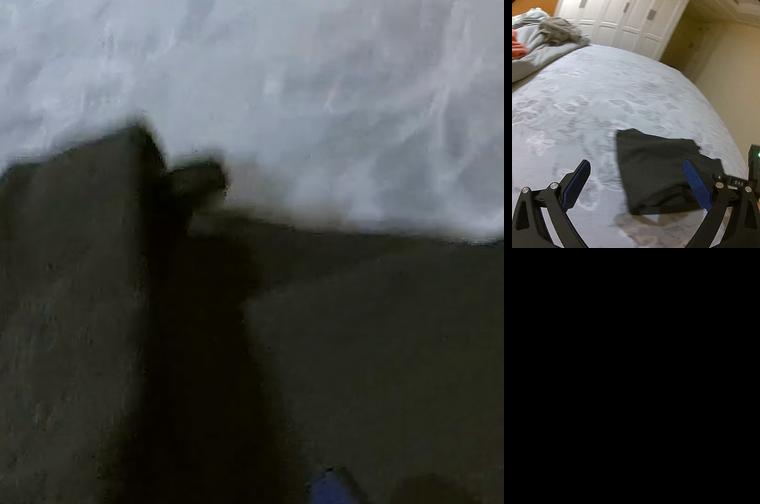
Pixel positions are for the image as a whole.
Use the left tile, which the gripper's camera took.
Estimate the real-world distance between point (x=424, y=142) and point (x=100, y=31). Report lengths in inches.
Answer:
About 7.7 inches apart.
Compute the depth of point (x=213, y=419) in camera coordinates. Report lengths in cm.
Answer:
It's roughly 15.3 centimeters from the lens.
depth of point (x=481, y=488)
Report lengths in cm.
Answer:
It's 13.4 centimeters away.
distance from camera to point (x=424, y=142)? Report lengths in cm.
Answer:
About 21.7 centimeters from the camera.
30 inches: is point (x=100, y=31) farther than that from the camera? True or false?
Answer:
false
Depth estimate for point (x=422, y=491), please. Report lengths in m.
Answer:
The camera is 0.136 meters from point (x=422, y=491).
